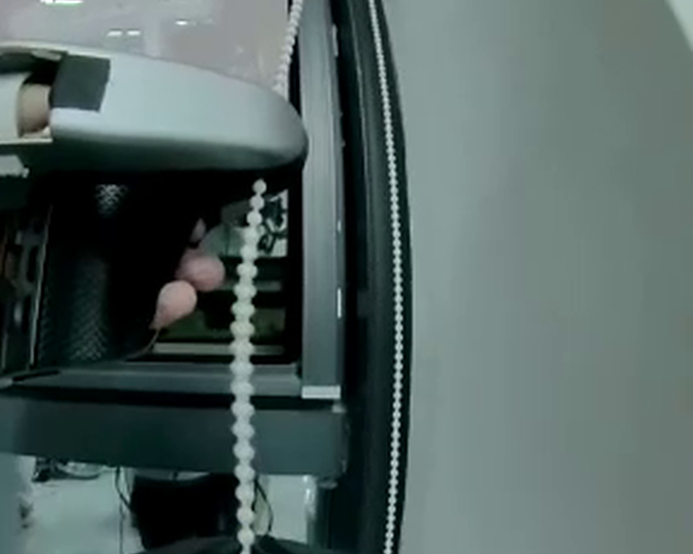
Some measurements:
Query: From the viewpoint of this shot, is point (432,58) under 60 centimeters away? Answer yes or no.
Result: Yes
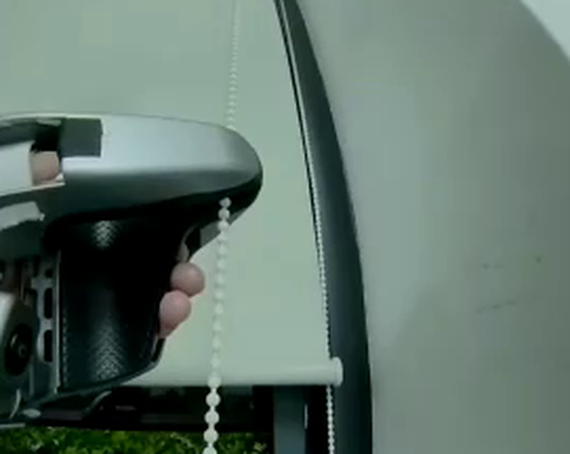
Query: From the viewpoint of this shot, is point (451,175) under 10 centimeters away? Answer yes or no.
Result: No
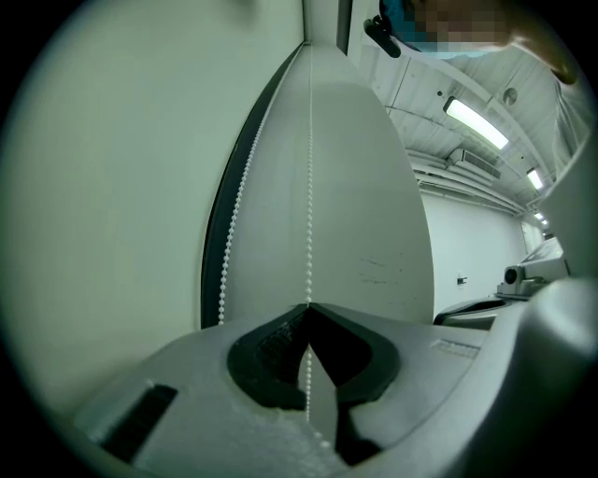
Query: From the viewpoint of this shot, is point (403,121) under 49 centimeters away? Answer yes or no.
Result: No
